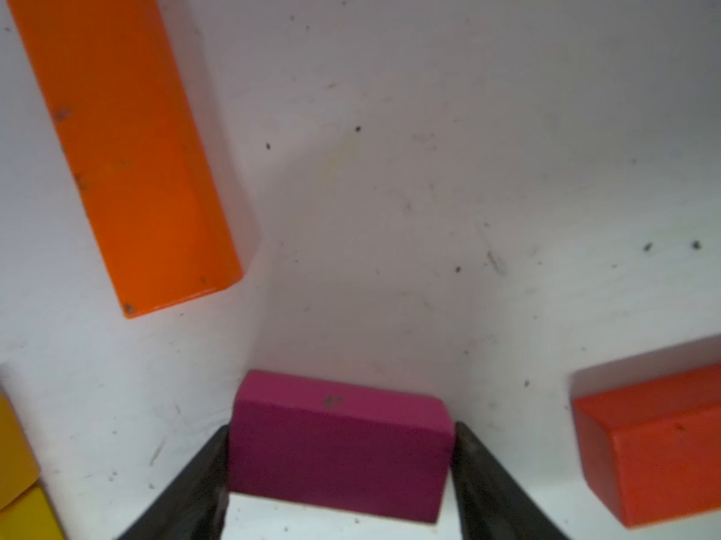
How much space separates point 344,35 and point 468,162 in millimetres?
45

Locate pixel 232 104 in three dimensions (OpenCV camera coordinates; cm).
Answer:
(-3.5, -4.2, 7.9)

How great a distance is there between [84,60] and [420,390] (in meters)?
0.12

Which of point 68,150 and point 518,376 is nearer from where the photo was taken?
point 68,150

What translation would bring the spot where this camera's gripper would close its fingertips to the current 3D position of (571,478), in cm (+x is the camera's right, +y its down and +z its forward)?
(7.4, 1.2, 0.7)

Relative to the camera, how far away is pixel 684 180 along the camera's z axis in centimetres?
8.7

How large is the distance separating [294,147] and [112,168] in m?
0.04

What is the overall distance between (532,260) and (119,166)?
0.363 feet

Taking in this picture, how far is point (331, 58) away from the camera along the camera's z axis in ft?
0.26

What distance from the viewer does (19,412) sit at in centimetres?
8.9

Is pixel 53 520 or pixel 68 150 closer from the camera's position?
pixel 68 150

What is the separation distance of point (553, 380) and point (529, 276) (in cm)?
3.1

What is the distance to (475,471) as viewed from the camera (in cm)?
7.4

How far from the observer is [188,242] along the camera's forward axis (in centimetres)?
7.3

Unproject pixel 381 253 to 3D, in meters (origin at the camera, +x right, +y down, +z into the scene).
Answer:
(0.006, -0.005, 0.088)

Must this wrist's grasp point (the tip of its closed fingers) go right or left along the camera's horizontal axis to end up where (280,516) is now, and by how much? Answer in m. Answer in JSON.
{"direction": "left", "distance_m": 0.020}

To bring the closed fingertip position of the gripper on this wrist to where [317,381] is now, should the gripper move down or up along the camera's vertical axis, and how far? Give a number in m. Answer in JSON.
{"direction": "up", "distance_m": 0.018}

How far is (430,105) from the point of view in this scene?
82mm

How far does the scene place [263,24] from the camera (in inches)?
3.01

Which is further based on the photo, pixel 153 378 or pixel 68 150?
pixel 153 378

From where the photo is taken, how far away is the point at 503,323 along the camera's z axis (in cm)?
9.2

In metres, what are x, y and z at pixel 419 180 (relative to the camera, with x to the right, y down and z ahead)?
(0.016, -0.023, 0.085)

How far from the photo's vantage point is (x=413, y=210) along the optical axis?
8.6 cm

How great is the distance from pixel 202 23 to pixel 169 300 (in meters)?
0.07

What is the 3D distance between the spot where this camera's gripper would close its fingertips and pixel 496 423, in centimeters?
5.0
